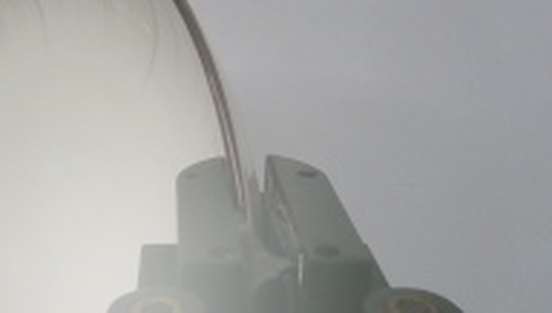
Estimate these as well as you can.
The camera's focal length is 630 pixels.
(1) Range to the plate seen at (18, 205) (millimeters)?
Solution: 188 mm
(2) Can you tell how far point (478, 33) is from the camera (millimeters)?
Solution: 160 mm
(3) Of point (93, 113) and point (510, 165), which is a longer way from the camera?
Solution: point (93, 113)
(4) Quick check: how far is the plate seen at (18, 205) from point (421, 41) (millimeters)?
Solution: 127 mm
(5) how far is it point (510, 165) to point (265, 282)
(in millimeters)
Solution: 84 mm
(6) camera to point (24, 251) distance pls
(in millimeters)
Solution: 183 mm
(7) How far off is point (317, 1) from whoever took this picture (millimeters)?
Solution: 181 mm
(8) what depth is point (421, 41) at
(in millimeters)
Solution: 165 mm
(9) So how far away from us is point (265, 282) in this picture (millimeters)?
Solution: 83 mm
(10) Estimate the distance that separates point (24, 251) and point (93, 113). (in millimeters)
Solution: 49 mm
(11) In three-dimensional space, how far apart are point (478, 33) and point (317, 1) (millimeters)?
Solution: 45 mm
